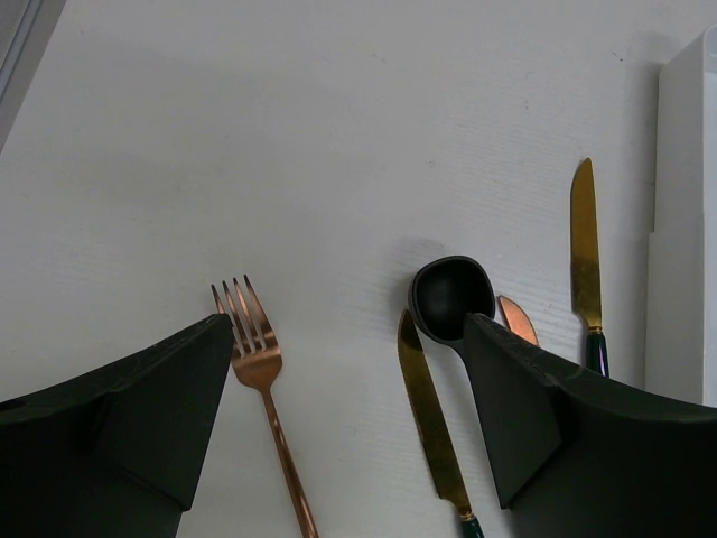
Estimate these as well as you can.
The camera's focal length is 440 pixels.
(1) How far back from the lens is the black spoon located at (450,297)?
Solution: 24.6 cm
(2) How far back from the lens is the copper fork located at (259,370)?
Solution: 24.0 cm
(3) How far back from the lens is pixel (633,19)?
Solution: 32.2 cm
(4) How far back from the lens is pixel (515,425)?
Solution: 9.8 cm
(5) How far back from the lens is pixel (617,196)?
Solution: 28.9 cm
